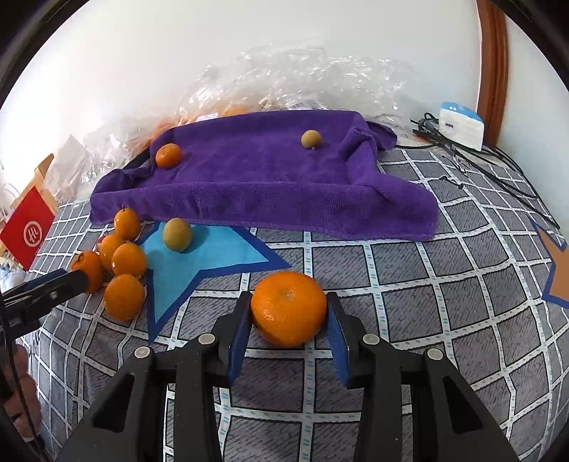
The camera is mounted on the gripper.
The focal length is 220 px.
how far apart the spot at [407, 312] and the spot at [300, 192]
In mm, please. About 104 mm.
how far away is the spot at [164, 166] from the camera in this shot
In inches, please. About 10.3 in.
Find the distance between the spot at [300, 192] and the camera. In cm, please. About 14.7 cm.
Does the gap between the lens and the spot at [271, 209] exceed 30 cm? No.
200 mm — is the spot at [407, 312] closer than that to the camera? Yes.
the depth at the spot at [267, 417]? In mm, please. About 84 mm.
